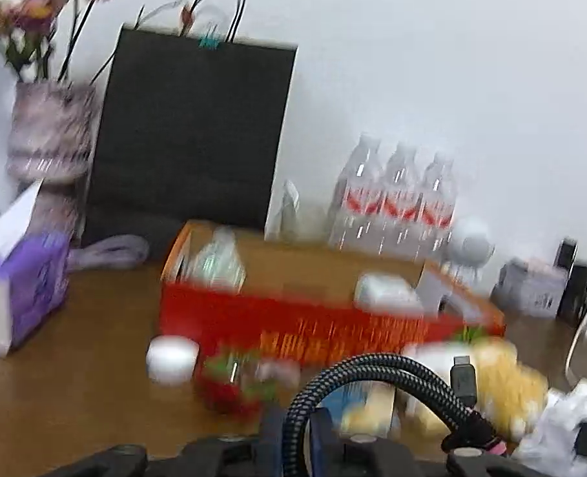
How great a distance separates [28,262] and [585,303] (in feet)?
2.732

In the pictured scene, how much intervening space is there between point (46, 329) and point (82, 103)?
355 mm

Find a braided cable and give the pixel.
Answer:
(389, 366)

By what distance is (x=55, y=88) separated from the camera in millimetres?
578

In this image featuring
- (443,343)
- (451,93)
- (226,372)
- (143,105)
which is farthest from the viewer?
(451,93)

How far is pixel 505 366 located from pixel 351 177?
0.418 metres

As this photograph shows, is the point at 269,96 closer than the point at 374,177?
Yes

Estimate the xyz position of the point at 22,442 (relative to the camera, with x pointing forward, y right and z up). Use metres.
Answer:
(0.244, -0.168, -0.120)

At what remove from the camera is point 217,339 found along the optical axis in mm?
391

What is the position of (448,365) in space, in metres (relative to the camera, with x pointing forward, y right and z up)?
(0.367, 0.126, -0.100)

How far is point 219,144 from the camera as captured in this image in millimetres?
623

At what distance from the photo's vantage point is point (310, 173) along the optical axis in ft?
2.467

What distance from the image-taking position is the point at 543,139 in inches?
30.36

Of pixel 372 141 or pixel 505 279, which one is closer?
pixel 372 141

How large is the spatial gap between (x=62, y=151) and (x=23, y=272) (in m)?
0.309

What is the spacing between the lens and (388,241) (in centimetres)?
73.4

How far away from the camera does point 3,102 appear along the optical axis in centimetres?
68.4

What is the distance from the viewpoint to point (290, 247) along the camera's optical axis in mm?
607
